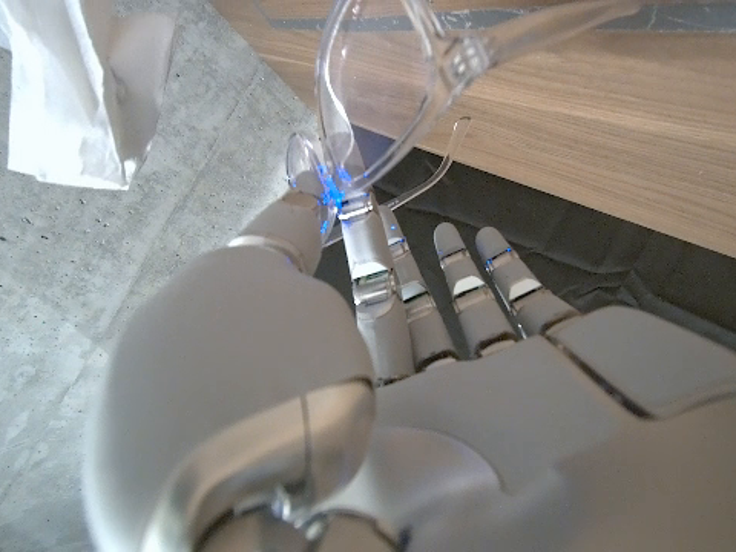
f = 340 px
Query: Where along the depth axis is point x=655, y=203, counting from the camera (millimetres)? A rough figure will do. Format: JSON
Result: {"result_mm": 350}
Query: Could you work out the distance between point x=255, y=97 and point x=256, y=66 (millimetres)? A rough figure will do. Format: JSON
Result: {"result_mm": 61}
Query: How much deeper does point x=72, y=469 sit in the image than point x=722, y=135 (millimetres)? A rough figure will do. Format: JSON
Result: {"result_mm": 712}
Query: Which lies at the greater depth: point x=256, y=66 or point x=6, y=60? Format: JSON
Result: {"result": "point x=256, y=66"}
Query: please estimate depth for point x=255, y=97
[millimetres] A rough figure will do. Format: JSON
Result: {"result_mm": 862}
Query: So how far away from us is point x=28, y=436 in this picture (millimetres)? A rough figure will do. Format: JSON
Result: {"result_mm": 861}
Query: Tell me the distance between point x=722, y=135 and point x=72, y=469. [millimetres] A rough figure will do. Format: JSON
Result: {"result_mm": 1384}
Query: I want to know how far point x=6, y=60 is from point x=655, y=203. [millimetres] A rough figure will do. Format: JSON
Result: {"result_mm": 984}
